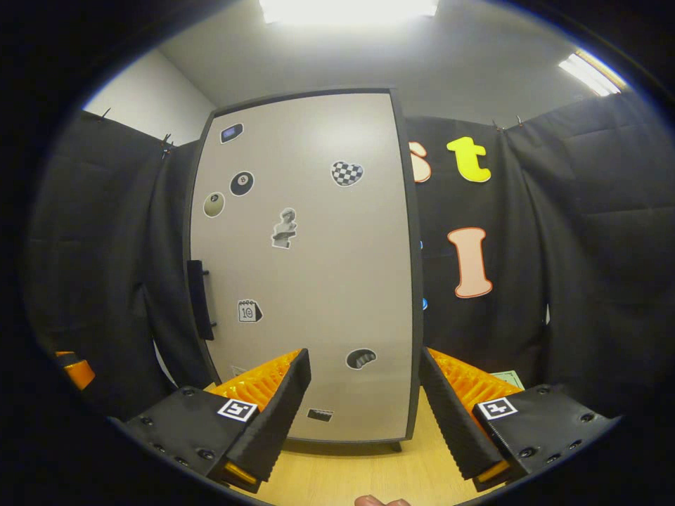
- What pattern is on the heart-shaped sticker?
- Black and white checkered
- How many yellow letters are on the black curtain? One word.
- One
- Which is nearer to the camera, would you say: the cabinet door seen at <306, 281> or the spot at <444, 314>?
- the cabinet door seen at <306, 281>
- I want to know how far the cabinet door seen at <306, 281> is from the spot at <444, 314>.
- 73.3 centimetres
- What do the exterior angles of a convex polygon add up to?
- They always add up to 360 degrees, taking one at each corner.
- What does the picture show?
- A wide-angle view past two gripper jaws shows a pale panel with a dark frame, a handle and several stickers, with black curtains around it.
